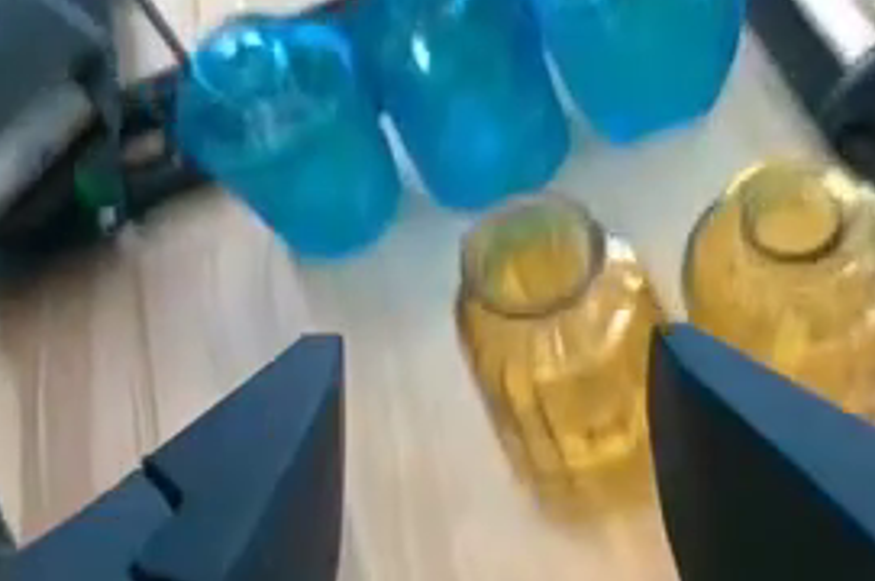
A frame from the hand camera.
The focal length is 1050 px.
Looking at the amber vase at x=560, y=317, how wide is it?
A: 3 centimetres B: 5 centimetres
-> B
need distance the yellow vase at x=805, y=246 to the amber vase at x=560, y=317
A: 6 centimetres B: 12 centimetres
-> A
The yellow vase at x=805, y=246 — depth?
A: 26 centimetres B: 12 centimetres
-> A
